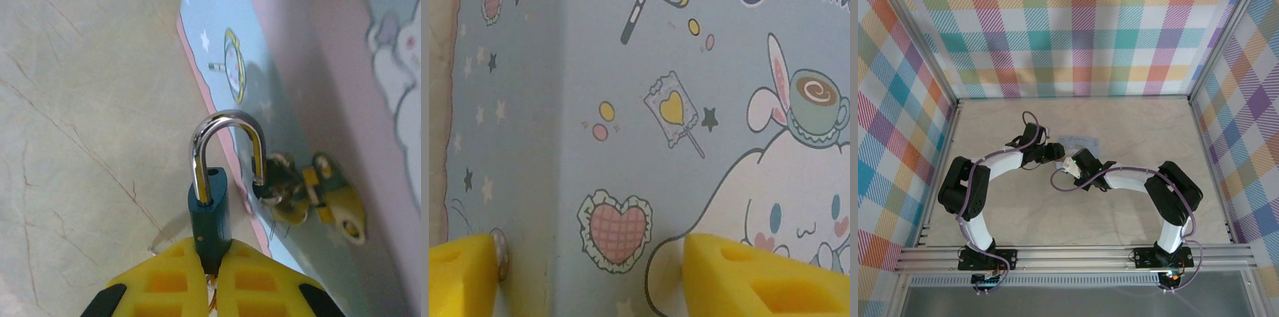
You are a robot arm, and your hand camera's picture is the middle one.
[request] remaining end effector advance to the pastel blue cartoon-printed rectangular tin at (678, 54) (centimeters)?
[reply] 1.8 centimeters
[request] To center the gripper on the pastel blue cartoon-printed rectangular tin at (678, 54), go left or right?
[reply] right
